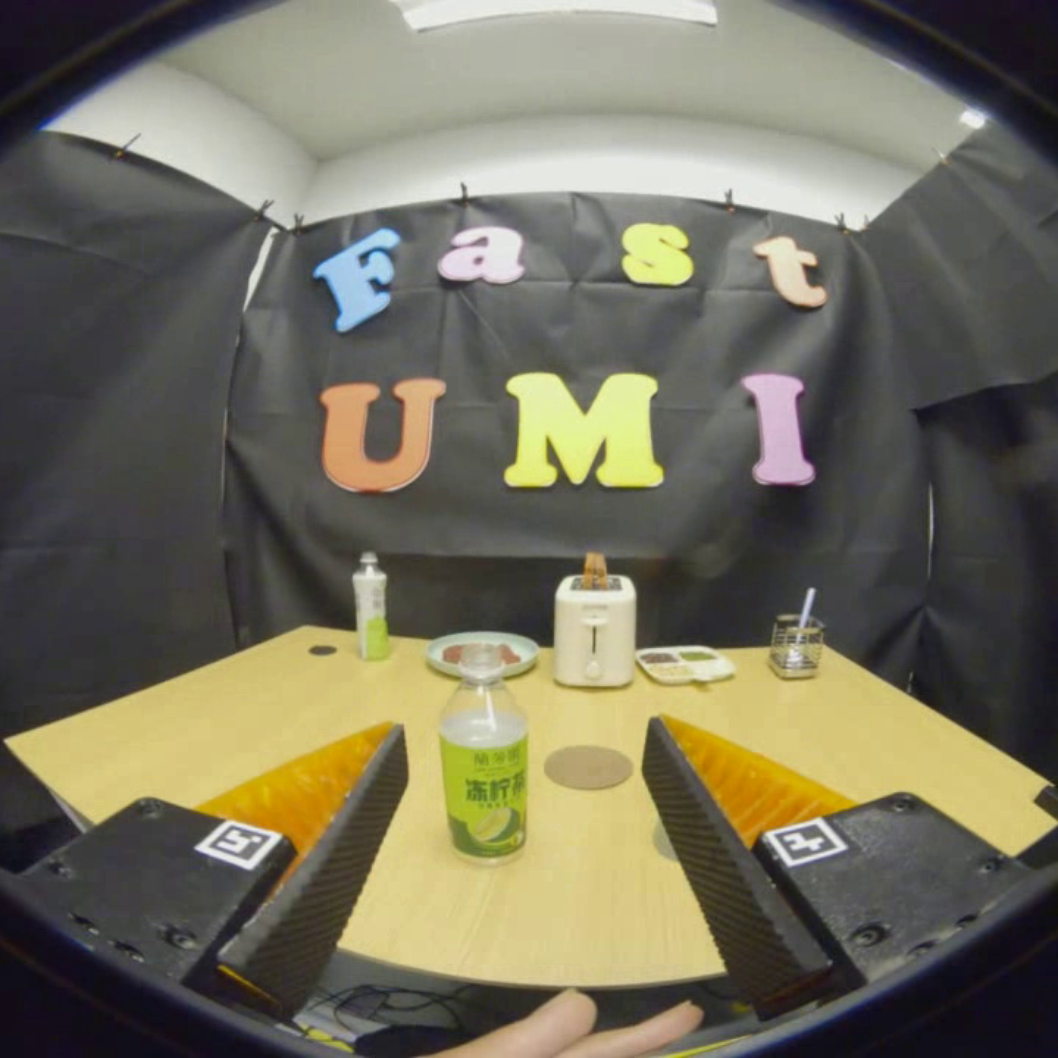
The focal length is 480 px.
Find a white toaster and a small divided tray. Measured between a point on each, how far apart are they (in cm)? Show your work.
White toaster: pixel (594, 629), depth: about 66.2 cm
Small divided tray: pixel (685, 664), depth: about 72.0 cm
Offset across the image: about 18.4 cm
Depth offset = 72.0 - 66.2 = 5.8 cm
Distance = sqrt(offset across the image^2 + depth offset^2) = sqrt(18.4^2 + 5.8^2) = 19.3 cm
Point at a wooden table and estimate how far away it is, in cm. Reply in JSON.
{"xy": [209, 720], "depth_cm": 44.3}
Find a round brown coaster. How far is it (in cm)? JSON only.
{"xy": [588, 767], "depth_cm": 42.8}
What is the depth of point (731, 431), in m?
0.96
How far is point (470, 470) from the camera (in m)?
1.01
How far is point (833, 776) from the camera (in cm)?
33.9
